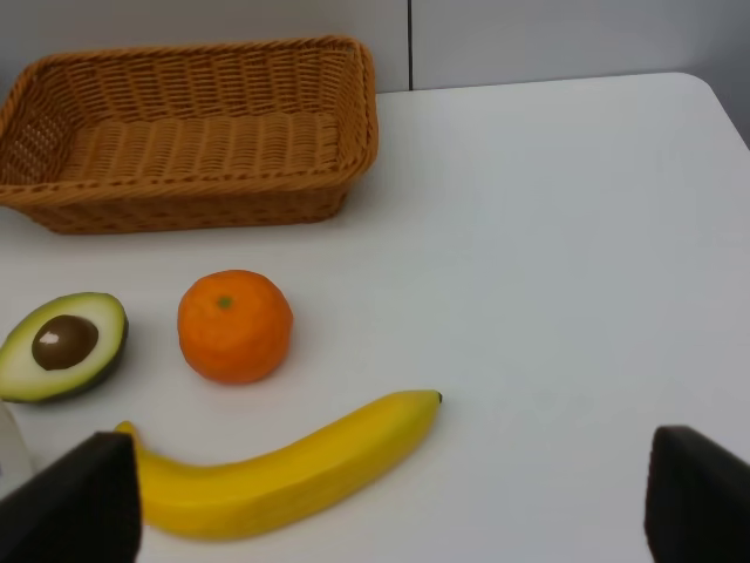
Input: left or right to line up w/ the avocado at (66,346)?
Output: Looks like left.
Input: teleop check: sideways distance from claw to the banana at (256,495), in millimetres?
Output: Estimate: 66 millimetres left.
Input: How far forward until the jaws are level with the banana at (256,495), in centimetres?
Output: Estimated 20.3 centimetres.
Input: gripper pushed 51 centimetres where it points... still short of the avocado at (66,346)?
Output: No
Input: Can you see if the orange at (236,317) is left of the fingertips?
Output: Yes
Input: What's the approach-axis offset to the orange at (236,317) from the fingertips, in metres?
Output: 0.291 metres ahead.
